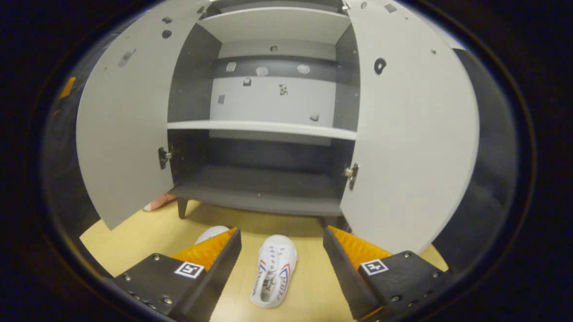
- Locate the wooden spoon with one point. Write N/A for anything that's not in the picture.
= N/A
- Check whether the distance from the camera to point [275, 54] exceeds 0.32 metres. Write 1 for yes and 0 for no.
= 1
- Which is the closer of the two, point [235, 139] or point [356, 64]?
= point [356, 64]
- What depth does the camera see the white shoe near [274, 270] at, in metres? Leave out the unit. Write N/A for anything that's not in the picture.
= 0.226
